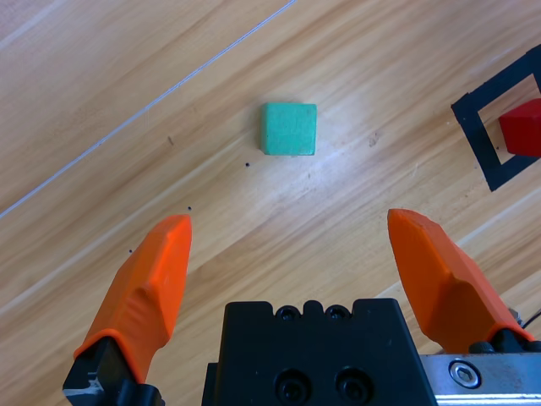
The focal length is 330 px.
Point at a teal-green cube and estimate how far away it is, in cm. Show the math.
Location: (290, 123)
Edges: (262, 129), (315, 129)
Size in the image = 315 - 262 = 53 px
Actual size ≈ 4.2 cm
Distance = focal length · actual size / size in the image = 330 · 4.2 / 53 = 26.2 cm
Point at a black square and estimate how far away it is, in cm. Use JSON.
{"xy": [499, 172], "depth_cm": 33.6}
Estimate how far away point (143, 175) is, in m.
0.297
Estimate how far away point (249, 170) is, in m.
0.307
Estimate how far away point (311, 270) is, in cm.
33.9
